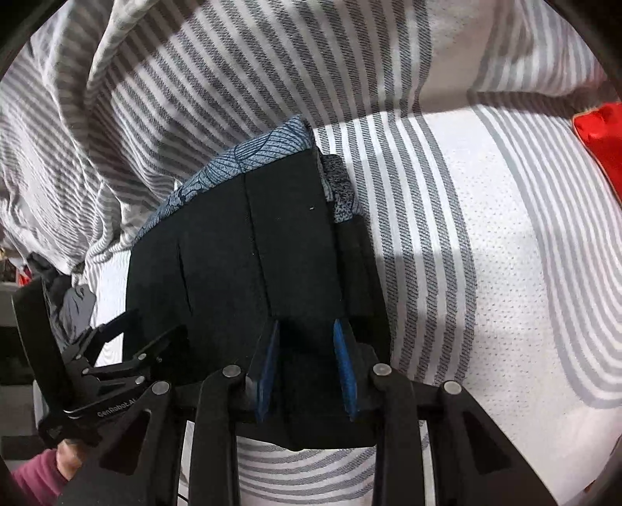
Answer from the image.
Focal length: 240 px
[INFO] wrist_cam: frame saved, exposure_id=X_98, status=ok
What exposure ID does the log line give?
The exposure ID is X_98.
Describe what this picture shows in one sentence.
A black gripper with blue strips on its fingers is at a folded piece of dark cloth with a patterned blue-grey edge, lying on rumpled grey-and-white striped fabric.
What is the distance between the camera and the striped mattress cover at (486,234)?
Roughly 13.3 centimetres.
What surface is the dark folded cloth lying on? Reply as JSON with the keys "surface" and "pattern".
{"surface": "rumpled fabric bedding", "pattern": "grey and white stripes"}
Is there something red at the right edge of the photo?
Yes, part of a red item is visible at the right edge.
